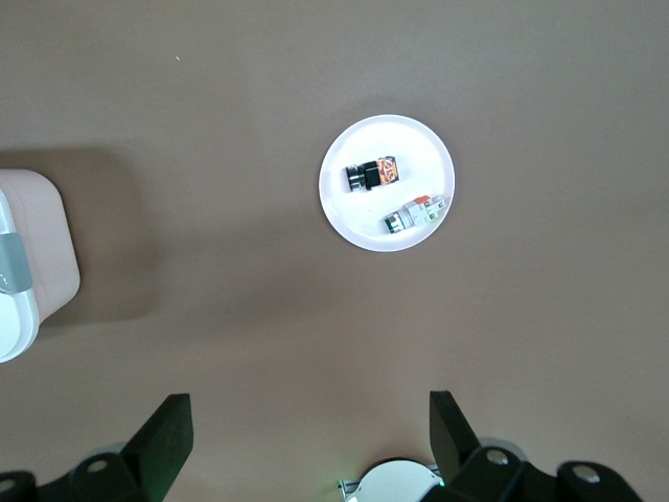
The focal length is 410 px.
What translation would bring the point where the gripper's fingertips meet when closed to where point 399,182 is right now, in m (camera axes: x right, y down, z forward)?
(0.098, -0.157, 0.396)

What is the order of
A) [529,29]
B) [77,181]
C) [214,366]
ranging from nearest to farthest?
[529,29]
[77,181]
[214,366]

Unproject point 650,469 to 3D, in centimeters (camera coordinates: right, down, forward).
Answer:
(53.7, 37.0, 68.8)

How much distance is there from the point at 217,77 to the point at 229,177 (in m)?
0.129

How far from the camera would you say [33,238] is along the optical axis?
1.560ft

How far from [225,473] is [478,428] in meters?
0.433

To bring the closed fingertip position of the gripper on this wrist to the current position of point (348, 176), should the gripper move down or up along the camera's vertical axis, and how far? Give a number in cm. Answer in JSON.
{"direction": "up", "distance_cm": 16.1}

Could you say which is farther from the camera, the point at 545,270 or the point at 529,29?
the point at 545,270

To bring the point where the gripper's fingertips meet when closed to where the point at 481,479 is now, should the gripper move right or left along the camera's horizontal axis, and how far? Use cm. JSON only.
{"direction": "right", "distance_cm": 4.5}

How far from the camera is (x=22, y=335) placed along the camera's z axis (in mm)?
453

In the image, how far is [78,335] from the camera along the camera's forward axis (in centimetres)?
61.9

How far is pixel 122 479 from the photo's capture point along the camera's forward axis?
98 millimetres

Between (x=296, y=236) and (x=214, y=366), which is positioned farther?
(x=214, y=366)

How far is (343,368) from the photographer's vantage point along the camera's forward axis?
2.084 ft

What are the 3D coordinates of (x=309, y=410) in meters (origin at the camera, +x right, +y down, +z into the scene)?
(-0.044, 0.256, 0.654)

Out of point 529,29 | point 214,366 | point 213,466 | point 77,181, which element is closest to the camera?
point 529,29

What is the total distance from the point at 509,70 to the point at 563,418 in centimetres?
55.1

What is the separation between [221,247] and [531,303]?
0.471 m

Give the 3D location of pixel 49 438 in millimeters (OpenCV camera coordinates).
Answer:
(-477, 309, 665)

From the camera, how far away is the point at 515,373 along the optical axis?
64.0 cm

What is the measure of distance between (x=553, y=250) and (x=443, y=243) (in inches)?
6.42

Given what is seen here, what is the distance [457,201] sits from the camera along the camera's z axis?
1.870ft

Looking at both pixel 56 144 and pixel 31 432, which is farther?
pixel 31 432

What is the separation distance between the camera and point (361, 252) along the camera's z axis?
0.588 metres

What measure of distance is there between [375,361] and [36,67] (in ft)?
2.038

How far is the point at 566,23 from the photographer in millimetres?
513

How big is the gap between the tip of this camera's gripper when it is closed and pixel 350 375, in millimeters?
495
